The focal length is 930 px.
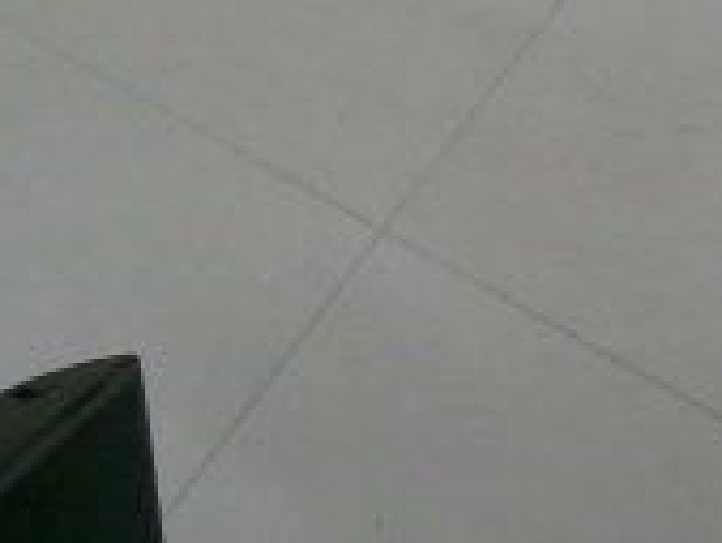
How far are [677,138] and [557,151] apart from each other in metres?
0.03

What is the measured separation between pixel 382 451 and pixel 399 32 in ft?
0.32

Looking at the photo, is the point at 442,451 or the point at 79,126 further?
the point at 79,126

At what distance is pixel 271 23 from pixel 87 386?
0.15m

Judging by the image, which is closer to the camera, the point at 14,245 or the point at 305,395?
the point at 305,395

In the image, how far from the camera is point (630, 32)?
0.21m

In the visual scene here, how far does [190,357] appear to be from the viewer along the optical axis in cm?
19.1

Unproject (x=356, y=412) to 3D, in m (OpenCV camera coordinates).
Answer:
(0.000, 0.027, 0.179)

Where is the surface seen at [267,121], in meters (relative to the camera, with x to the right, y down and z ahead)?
(-0.019, -0.033, 0.214)

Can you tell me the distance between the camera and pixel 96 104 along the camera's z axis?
22.4 centimetres

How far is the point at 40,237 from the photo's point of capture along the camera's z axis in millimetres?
210

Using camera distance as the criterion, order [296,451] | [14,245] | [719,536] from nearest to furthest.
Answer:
[719,536], [296,451], [14,245]

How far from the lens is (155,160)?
0.21 m

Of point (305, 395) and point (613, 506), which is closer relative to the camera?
point (613, 506)

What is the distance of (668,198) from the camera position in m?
0.19

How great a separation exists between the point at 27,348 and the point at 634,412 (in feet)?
0.40

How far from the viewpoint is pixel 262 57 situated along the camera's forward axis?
222 millimetres

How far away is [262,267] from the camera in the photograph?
197mm

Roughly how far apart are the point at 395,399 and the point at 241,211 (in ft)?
0.18

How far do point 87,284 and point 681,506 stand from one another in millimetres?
127

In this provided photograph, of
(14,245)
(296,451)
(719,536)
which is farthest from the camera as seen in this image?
(14,245)

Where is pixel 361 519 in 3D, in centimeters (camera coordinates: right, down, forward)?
(0.0, 4.5, 17.0)

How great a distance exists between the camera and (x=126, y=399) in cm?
9.1
